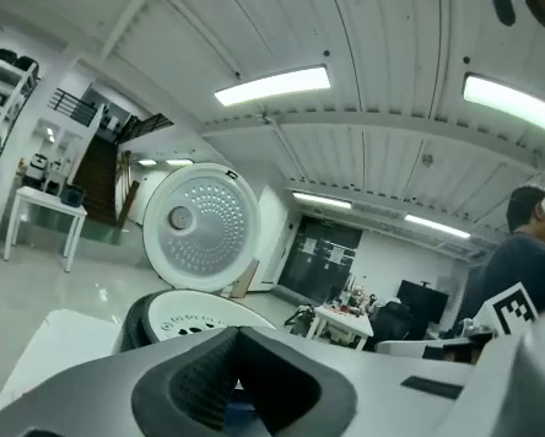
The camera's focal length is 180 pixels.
Camera distance of the point at (368, 193)? -> Estimated at 356 centimetres.
What's the length of the vector from the point at (91, 295) to the point at (356, 206)? -> I get 490 centimetres.
Please report the distance between the lens and the point at (366, 255). -> About 444 centimetres from the camera.
The point at (91, 295) closer than 56 centimetres to the lens? -> No
What distance separates the point at (356, 206) from the camera? -> Somewhere near 423 centimetres.
Estimate how far from the lens the point at (123, 163) is. -> It's roughly 357 centimetres from the lens.
